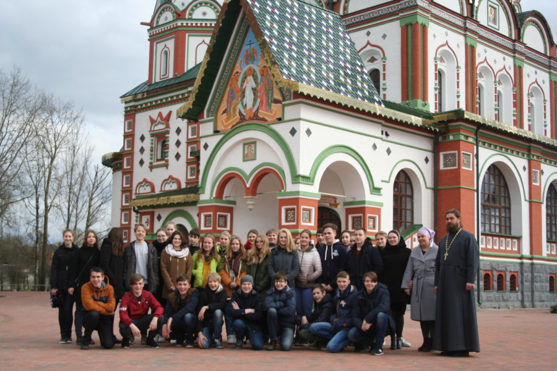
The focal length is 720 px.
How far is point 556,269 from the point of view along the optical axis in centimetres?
2728

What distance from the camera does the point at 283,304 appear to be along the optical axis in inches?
461

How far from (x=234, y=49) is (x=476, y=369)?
13.8m

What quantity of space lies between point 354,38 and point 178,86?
7.85 meters

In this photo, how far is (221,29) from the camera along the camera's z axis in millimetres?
20750

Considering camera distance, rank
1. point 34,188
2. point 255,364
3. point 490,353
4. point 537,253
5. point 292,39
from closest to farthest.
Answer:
point 255,364
point 490,353
point 292,39
point 537,253
point 34,188

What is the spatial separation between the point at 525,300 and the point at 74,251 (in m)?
18.5

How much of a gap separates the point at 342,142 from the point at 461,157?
523cm

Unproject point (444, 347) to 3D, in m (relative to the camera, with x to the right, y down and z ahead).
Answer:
(2.49, 2.43, 10.77)

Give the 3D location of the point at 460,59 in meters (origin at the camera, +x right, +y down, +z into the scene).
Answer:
(6.86, -4.78, 27.14)

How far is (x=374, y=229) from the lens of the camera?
2045cm

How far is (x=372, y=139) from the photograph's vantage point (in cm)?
2078

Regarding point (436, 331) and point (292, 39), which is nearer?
point (436, 331)

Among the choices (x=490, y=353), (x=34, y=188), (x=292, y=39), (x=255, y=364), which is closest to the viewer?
(x=255, y=364)

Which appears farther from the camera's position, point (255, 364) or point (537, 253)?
point (537, 253)

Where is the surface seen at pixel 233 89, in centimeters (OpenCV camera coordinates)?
(-131, -278, 2078)

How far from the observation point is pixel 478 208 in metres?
23.6

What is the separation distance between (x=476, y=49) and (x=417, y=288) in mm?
18599

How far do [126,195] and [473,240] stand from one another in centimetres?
2287

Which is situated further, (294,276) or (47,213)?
(47,213)

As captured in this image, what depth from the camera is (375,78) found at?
26.8m

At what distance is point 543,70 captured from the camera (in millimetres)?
31484

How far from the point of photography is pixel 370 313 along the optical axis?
10984mm
